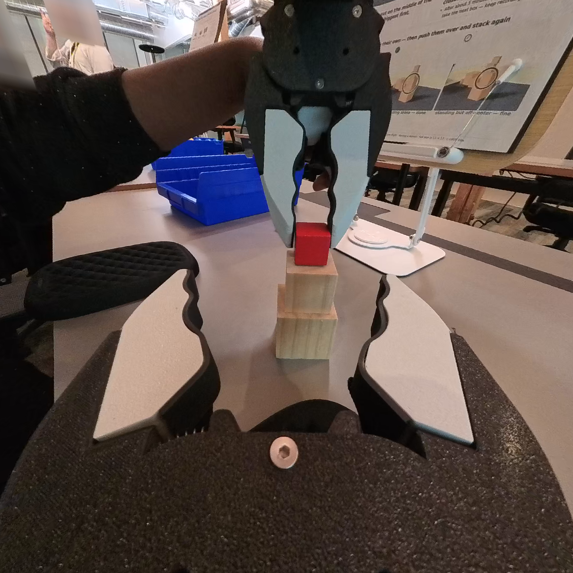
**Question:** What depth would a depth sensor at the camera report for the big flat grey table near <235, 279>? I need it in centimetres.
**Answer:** 33.3

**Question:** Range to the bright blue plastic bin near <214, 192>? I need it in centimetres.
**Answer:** 46.0

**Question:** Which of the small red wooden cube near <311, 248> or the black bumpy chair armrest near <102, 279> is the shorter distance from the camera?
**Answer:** small red wooden cube

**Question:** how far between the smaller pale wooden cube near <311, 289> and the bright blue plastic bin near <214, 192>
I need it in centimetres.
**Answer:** 36.7

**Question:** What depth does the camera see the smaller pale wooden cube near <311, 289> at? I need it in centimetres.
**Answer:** 18.3

